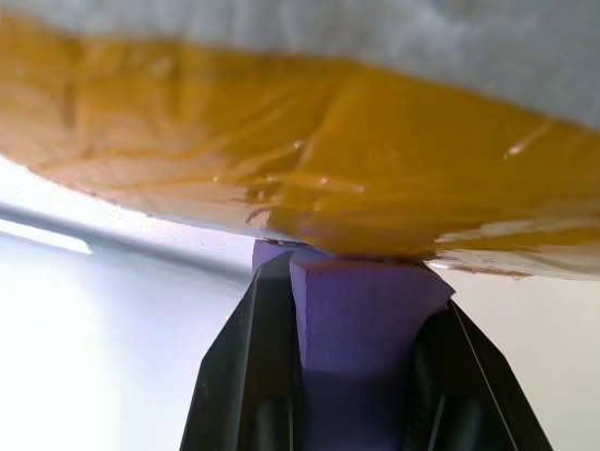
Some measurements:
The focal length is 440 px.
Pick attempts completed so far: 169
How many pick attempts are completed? So far, 169 pick attempts have been completed.
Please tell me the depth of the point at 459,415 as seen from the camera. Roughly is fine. Roughly 63 millimeters.
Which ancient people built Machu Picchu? Machu Picchu was built by the Inca.
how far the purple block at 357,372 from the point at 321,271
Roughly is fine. Estimated: 18 millimeters.
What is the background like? The background is a plain, pale and brightly lit surface.
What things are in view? In view are a purple block, black gripper fingers, and a large grey and white object with a shiny orange-brown band.
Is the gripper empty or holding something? The gripper is holding something between its fingers.
